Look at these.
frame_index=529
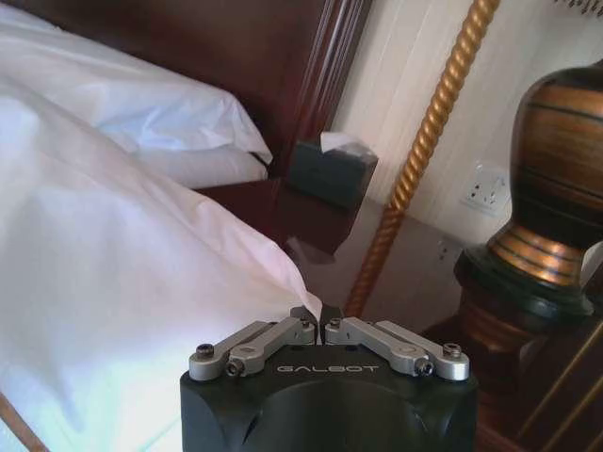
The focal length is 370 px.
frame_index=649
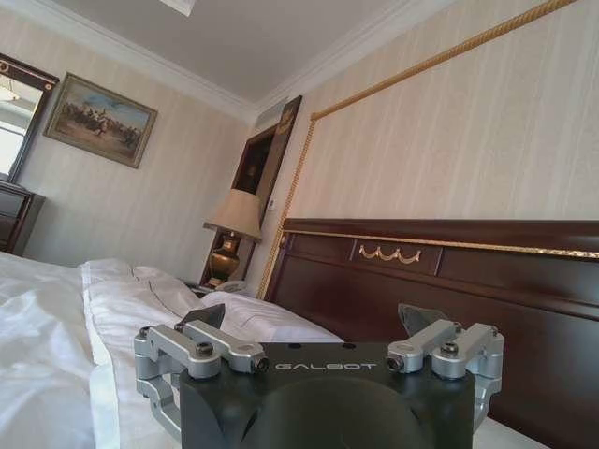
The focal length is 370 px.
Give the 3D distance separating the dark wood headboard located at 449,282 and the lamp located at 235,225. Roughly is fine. about 163 cm
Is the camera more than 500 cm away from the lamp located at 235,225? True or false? false
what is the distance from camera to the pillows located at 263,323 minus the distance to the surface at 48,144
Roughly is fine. about -182 cm
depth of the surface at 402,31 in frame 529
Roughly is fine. about 79 cm
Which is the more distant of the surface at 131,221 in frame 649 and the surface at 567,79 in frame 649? the surface at 131,221 in frame 649
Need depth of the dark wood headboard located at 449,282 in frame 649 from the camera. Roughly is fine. about 118 cm
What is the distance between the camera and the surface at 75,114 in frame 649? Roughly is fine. about 330 cm
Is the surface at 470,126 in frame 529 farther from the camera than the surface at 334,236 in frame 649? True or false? false
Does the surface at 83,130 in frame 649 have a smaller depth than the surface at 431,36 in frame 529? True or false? false
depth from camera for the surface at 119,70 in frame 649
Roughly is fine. about 346 cm
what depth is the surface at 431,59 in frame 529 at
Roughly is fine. about 77 cm
